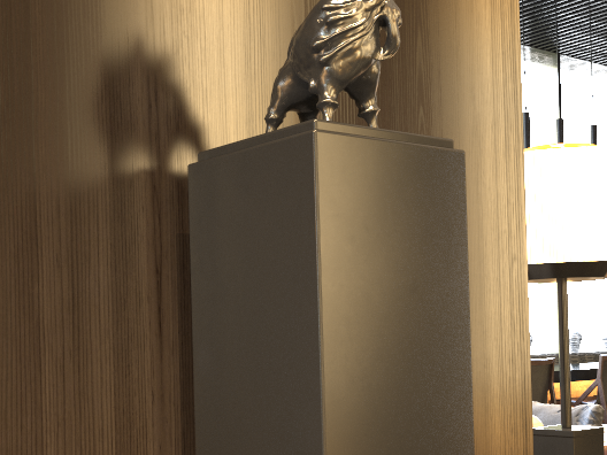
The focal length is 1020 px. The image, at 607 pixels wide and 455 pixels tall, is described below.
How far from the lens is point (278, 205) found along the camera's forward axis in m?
1.12

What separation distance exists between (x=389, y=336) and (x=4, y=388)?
1.44 ft

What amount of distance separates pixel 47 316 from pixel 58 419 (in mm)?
122

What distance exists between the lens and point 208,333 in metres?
1.21

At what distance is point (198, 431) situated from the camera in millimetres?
1221

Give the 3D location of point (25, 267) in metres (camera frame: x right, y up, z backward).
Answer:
(-0.32, -0.05, -1.16)

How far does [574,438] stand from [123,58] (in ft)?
3.83

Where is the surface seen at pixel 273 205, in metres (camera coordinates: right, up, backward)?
(-0.03, 0.02, -1.13)

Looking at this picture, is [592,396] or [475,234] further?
[592,396]

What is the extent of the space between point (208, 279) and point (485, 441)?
0.67 metres

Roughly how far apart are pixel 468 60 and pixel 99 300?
80 cm

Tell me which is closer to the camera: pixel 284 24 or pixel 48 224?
pixel 48 224

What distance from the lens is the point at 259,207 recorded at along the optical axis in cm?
115

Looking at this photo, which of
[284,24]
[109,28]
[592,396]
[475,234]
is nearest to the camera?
[109,28]

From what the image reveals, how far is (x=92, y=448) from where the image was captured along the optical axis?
3.91 ft

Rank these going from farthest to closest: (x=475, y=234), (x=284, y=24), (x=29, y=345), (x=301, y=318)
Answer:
(x=475, y=234)
(x=284, y=24)
(x=29, y=345)
(x=301, y=318)

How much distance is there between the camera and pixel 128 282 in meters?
1.25

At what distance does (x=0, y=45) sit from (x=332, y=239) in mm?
446

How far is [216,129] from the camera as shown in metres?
1.37

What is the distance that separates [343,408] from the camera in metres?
1.07

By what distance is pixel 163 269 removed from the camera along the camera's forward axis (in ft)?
4.22

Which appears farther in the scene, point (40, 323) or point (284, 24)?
point (284, 24)

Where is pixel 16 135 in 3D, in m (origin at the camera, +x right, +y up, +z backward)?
(-0.33, 0.11, -1.18)
